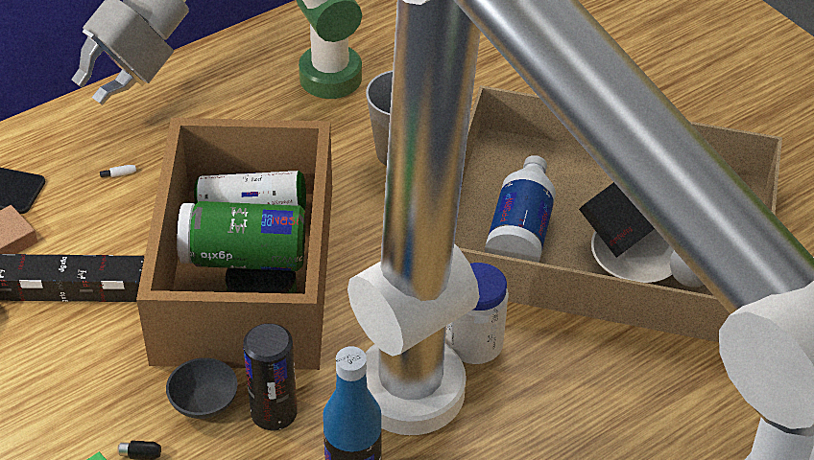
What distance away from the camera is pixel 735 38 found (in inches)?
83.28

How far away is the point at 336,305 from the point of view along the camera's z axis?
1752 mm

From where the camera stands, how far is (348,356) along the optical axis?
140.5 centimetres

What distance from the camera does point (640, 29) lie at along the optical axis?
2127 mm

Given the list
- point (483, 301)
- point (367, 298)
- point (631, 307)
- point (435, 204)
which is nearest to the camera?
point (435, 204)

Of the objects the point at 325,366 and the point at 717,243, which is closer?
the point at 717,243

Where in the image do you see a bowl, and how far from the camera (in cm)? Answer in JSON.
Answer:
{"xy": [202, 387], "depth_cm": 165.8}

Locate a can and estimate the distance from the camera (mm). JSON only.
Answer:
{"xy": [253, 188], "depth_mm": 1774}

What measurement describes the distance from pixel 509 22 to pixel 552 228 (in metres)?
0.760

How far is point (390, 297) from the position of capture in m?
1.473

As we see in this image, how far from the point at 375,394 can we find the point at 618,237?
0.379 metres

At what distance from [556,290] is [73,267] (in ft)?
1.913

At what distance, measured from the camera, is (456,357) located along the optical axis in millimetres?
1655

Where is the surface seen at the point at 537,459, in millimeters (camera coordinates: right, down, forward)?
(145, 256, 1602)

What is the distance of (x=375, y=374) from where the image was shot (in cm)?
163.7

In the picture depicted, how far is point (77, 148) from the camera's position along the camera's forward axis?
193.4 cm

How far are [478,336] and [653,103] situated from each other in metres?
0.623

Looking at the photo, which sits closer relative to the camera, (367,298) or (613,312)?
(367,298)

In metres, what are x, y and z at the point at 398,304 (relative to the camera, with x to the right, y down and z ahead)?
(-0.008, 0.076, 1.473)
